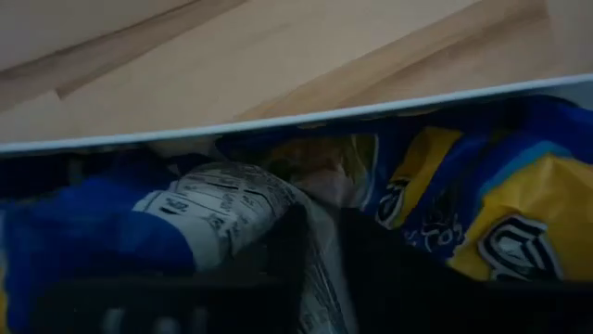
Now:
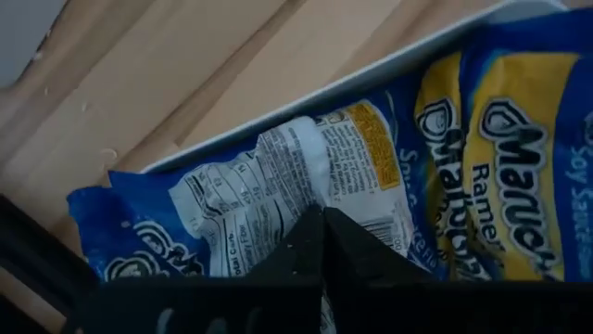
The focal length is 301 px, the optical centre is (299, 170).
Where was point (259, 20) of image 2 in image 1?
out of view
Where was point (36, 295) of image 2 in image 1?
out of view
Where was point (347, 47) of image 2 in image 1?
[322, 50]
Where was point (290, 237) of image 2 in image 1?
on the gripper
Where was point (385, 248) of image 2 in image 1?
on the gripper
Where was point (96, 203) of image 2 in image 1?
moved
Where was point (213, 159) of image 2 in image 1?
moved
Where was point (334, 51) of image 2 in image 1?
[304, 47]
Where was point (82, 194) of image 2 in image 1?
moved
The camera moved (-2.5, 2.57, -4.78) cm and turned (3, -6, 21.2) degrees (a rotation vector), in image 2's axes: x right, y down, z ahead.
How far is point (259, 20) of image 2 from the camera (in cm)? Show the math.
Match in image 1: out of view, so can't triangulate
Depth by eye ≈ 18.4 cm
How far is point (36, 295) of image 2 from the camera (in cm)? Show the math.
Match in image 1: out of view, so can't triangulate
Depth by eye ≈ 18.4 cm
